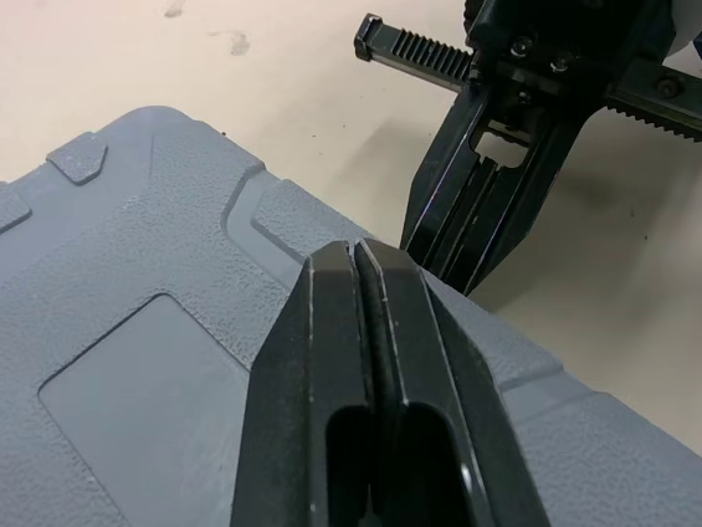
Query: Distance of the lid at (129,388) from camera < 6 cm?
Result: no
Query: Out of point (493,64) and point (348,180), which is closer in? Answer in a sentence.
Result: Point (493,64) is the nearer one.
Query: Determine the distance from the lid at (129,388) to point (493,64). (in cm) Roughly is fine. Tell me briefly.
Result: About 12 cm, straight-line.
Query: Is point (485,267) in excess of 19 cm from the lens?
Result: no
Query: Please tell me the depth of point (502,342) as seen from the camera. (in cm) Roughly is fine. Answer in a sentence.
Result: It's 10 cm away.
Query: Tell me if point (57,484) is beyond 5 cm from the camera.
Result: yes
